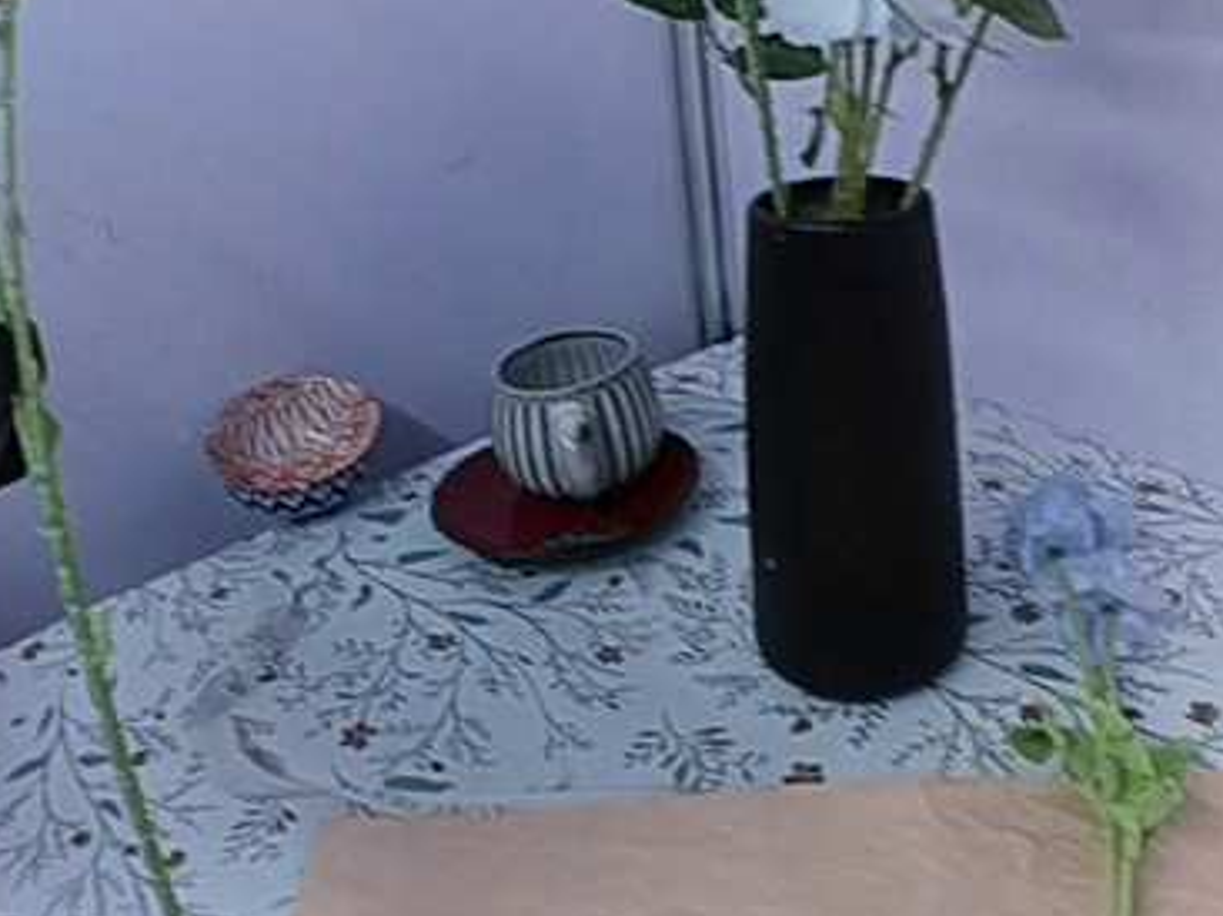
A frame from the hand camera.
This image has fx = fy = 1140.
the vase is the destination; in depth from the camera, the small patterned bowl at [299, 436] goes closer
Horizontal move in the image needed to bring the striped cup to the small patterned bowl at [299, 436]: left.
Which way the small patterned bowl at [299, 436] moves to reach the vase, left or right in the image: right.
